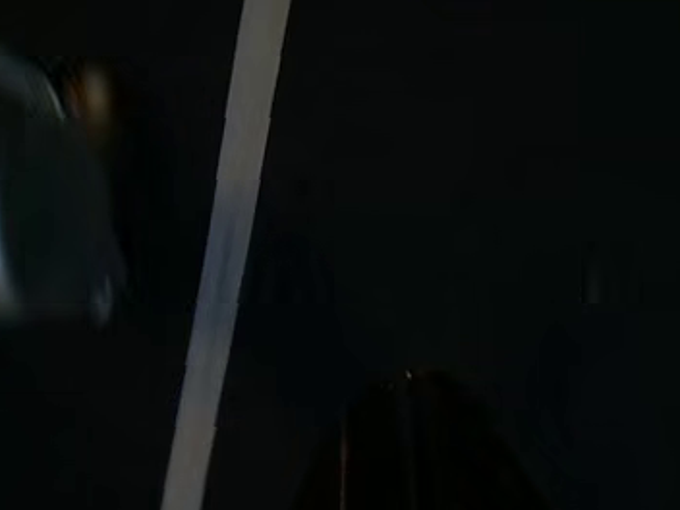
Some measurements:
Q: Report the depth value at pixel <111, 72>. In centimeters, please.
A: 59cm
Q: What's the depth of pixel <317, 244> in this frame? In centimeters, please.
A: 64cm
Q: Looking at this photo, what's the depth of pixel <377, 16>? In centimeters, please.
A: 61cm
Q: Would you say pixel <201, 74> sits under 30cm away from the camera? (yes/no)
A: no
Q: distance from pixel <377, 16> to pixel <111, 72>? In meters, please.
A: 0.21m
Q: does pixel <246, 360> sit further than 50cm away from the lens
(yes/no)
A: yes
